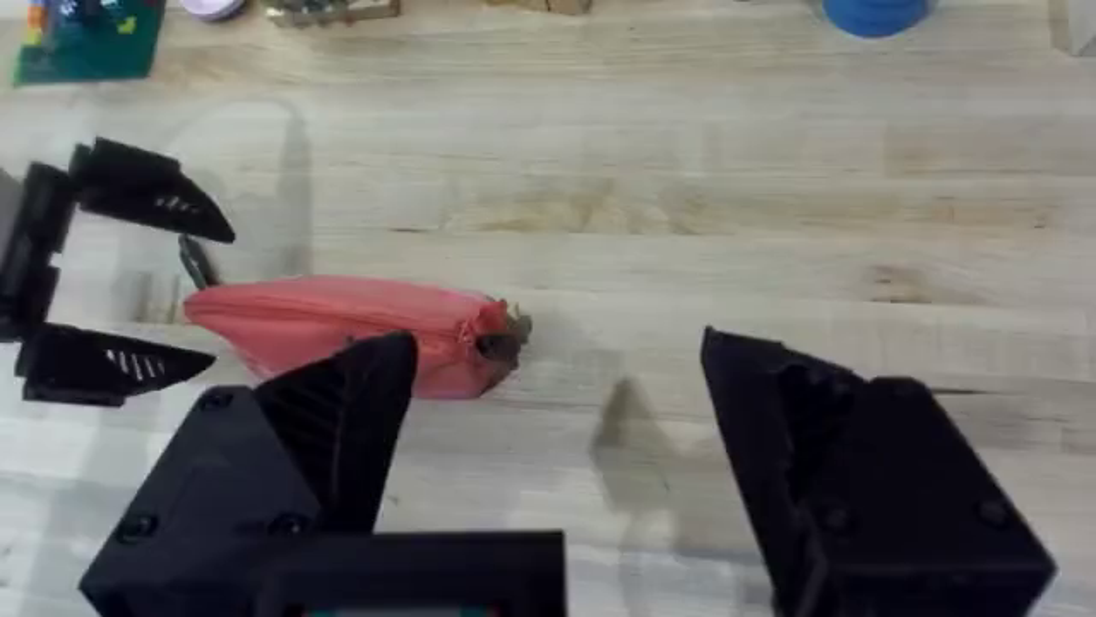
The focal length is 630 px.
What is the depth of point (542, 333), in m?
0.47
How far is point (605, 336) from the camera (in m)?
0.46
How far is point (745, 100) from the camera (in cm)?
48.0
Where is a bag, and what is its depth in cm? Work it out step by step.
Pixel: (291, 319)
Edges: (186, 312), (518, 352)
Apparent span = sqrt((518 - 186)^2 + (352 - 312)^2) = 334 px
Real span: about 23.8 cm
Distance from the camera = focal length * real span / apparent span = 630 * 23.8 / 334 = 44.9 cm
